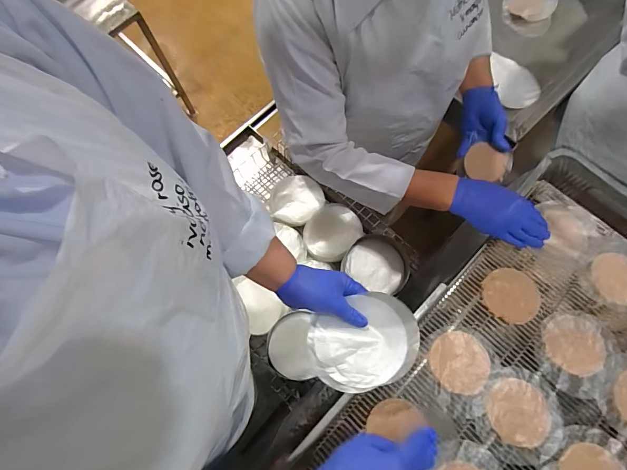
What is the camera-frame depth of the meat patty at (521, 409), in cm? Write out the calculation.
Opposite edges: (518, 378), (518, 447)
True size across the view ≈ 9.6 cm
Size in the image = 447 - 378 = 69 px
Focal length ≈ 370 px
Depth = focal length * true size / size in the image = 370 * 9.6 / 69 = 51.5 cm
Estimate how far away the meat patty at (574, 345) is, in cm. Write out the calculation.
Opposite edges: (542, 345), (606, 345)
True size across the view ≈ 9.4 cm
Size in the image = 606 - 542 = 64 px
Depth = focal length * true size / size in the image = 370 * 9.4 / 64 = 54.3 cm
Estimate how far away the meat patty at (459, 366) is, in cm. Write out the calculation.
Opposite edges: (459, 330), (459, 394)
True size across the view ≈ 9.3 cm
Size in the image = 394 - 330 = 64 px
Depth = focal length * true size / size in the image = 370 * 9.3 / 64 = 53.8 cm
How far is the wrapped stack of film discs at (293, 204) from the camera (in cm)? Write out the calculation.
Opposite edges: (314, 180), (275, 220)
True size across the view ≈ 14.4 cm
Size in the image = sqrt((314 - 275)^2 + (220 - 180)^2) = 56 px
Depth = focal length * true size / size in the image = 370 * 14.4 / 56 = 95.1 cm
